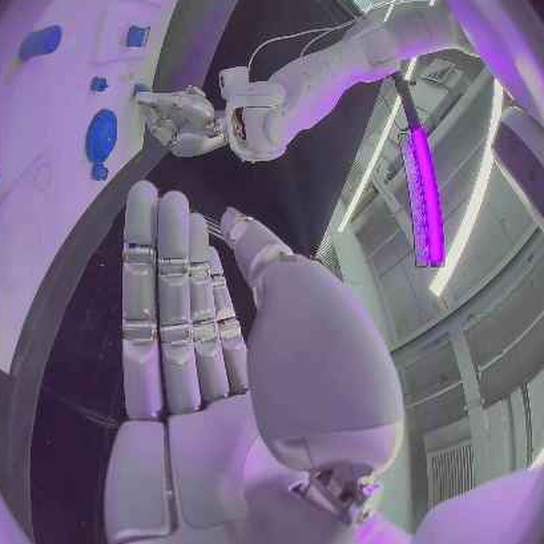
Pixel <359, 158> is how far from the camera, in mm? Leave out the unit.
3039
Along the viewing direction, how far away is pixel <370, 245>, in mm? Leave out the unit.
2831
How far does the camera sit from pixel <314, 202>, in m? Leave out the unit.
1.307
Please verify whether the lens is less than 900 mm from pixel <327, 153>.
no
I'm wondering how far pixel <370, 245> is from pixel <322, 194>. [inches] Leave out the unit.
79.3
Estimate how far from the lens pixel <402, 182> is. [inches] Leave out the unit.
98.7
